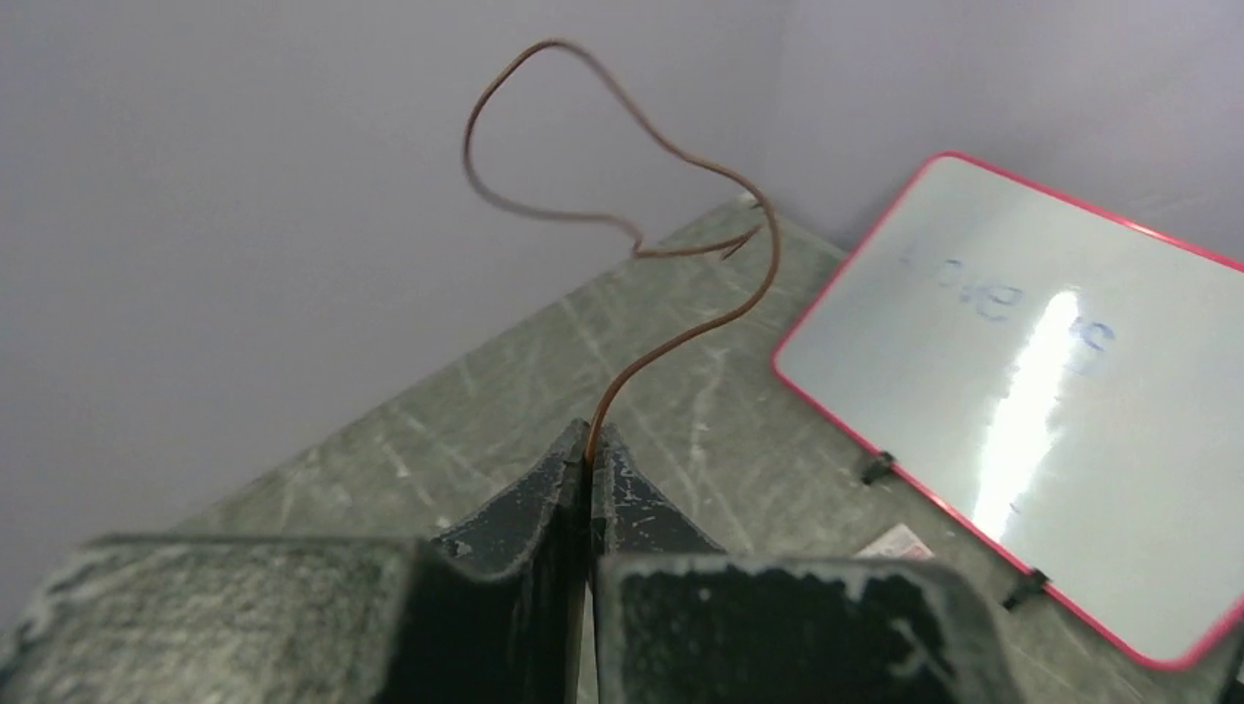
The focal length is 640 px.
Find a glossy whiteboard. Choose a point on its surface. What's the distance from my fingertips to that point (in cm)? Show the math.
Where the fingertips would meet: pixel (594, 430), depth ≈ 14.9 cm
Glossy whiteboard: pixel (1012, 343), depth ≈ 57.5 cm
Forward = object depth - fingertip depth = 57.5 - 14.9 = 42.6 cm
Right of the fingertips ≈ 36.6 cm
Down from the fingertips ≈ -2.9 cm
Straight-line distance = √(forward² + right² + down²) = √(42.6² + 36.6² + (-2.9)²) = 56.2 cm
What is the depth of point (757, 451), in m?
0.645
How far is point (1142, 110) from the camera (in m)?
0.573
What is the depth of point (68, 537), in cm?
52.6
